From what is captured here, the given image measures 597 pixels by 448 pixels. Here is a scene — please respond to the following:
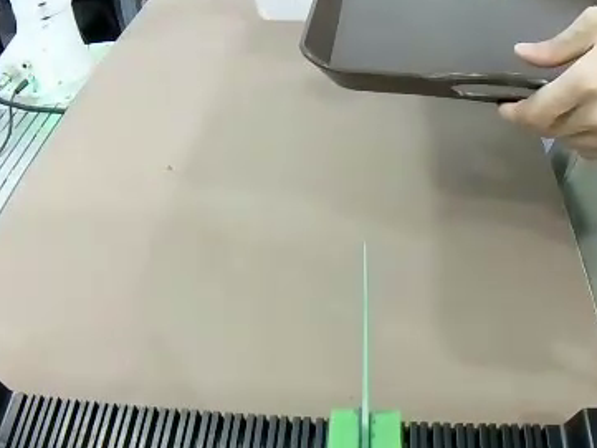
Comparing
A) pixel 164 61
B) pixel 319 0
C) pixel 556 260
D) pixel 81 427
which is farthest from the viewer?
pixel 164 61

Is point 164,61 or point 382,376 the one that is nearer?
point 382,376

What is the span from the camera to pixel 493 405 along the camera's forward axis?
0.402 meters

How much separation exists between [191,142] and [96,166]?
0.112 metres

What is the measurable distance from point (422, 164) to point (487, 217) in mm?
98

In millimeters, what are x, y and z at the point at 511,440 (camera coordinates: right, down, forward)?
(143, 145, 362)

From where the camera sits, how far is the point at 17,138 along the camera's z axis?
3.162ft

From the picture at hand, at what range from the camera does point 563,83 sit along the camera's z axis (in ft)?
1.070

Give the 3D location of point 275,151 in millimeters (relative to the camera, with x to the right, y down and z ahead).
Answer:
(-26, -79, 642)

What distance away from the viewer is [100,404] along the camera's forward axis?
0.402 meters

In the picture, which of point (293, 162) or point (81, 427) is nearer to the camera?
point (81, 427)

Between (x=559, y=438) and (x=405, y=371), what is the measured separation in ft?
0.416

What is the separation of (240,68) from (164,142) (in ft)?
0.590

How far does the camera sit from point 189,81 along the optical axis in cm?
77.0

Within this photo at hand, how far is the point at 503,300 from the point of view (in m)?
0.473

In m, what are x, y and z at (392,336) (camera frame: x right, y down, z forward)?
(0.074, 0.088, 0.455)

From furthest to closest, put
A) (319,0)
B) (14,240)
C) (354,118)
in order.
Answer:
(354,118)
(14,240)
(319,0)

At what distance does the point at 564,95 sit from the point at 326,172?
31.2 centimetres

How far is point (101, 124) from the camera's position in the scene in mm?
713

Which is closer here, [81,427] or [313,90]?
[81,427]

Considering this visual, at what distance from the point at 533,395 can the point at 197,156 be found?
426 mm

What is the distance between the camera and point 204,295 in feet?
1.639

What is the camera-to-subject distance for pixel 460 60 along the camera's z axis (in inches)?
17.35
